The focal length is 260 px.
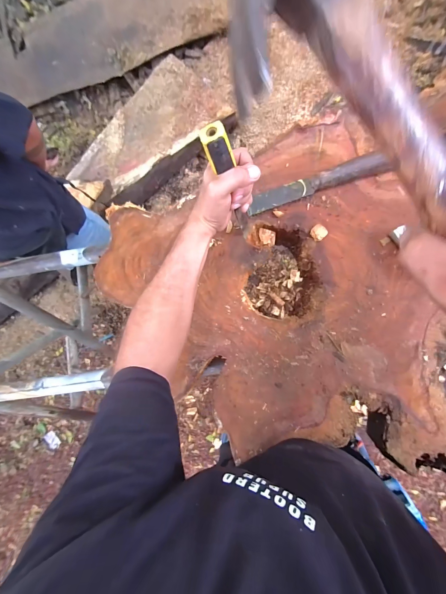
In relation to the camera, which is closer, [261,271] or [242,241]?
[242,241]

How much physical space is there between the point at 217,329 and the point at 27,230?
613 mm

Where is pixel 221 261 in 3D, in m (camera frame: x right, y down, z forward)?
(-0.003, -0.073, 0.530)

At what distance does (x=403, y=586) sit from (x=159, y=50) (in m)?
2.175

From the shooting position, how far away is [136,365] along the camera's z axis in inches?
13.63

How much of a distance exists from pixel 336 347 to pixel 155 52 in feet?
6.357

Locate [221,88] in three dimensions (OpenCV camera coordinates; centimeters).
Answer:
(-0.9, -125.0, 154.7)

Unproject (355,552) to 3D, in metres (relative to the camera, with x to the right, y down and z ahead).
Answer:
(0.111, 0.214, 0.216)

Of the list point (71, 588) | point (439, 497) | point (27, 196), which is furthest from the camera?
point (439, 497)

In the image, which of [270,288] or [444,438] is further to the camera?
[270,288]

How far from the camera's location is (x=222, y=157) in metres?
0.311

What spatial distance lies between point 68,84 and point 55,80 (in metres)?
0.079

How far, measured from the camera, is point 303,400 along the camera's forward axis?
47.8cm

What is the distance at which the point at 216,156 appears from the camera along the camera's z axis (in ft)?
1.009

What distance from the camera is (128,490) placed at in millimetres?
214

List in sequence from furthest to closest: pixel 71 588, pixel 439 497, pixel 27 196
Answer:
pixel 439 497 > pixel 27 196 > pixel 71 588

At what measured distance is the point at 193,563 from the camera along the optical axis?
0.183 meters

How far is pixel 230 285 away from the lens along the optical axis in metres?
0.531

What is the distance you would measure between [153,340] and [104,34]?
2045 mm

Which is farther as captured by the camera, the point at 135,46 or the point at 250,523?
the point at 135,46

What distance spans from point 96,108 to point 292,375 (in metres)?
2.003

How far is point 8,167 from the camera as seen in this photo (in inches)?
23.71

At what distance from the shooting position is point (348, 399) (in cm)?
46.6
